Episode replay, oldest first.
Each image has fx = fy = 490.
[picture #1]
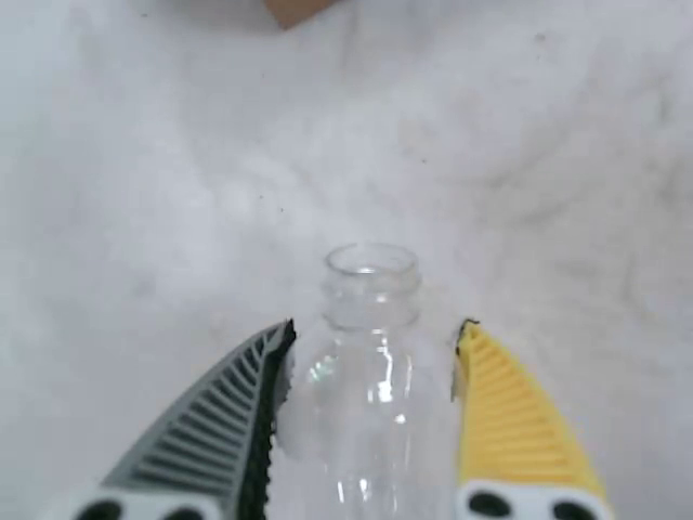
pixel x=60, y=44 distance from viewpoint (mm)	166
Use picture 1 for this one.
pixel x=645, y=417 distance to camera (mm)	143
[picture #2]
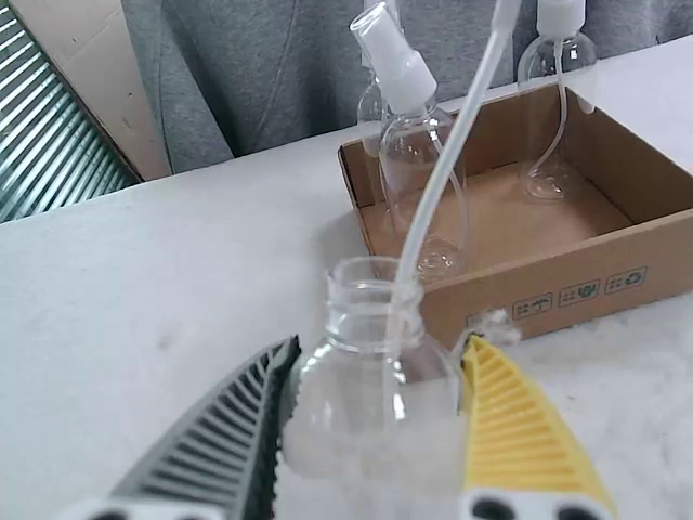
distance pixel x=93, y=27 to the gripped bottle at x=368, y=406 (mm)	969
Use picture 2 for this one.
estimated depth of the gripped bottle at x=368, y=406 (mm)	118
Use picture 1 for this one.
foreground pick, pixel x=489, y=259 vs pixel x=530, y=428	pixel x=530, y=428
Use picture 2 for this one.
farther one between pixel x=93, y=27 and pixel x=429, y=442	pixel x=93, y=27
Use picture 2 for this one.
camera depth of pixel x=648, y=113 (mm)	356
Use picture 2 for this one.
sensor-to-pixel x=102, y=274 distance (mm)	369
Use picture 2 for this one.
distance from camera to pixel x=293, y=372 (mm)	121
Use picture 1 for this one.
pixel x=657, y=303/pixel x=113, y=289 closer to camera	pixel x=657, y=303
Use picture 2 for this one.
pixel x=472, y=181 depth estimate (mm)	346
